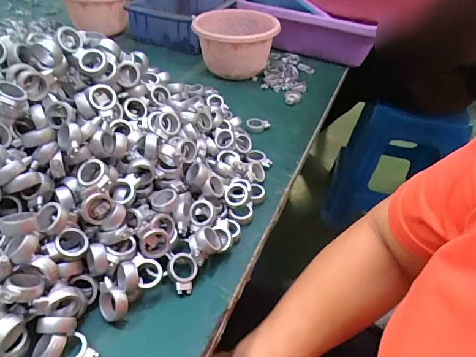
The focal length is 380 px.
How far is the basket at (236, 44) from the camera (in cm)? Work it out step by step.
Edge pixels: (191, 28), (280, 28)
True span ~ 14.7 cm
Apparent span = 280 - 191 = 89 px
Depth = focal length * true span / apparent span = 380 * 14.7 / 89 = 62.8 cm
